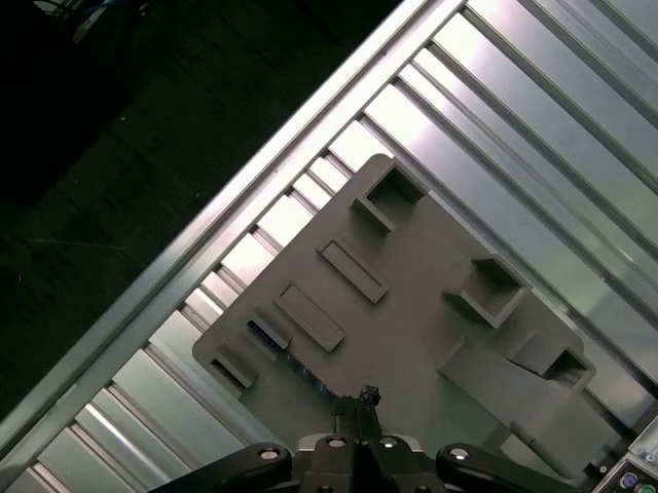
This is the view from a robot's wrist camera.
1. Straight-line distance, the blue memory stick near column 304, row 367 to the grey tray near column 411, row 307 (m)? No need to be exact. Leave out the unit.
0.09
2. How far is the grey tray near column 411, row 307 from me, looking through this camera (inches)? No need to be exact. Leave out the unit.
12
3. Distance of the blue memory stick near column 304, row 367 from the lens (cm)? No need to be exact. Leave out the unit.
29
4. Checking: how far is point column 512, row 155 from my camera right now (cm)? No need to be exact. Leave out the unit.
31
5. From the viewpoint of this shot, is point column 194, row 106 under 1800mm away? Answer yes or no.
yes
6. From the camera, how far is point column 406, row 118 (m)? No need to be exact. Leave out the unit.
0.31
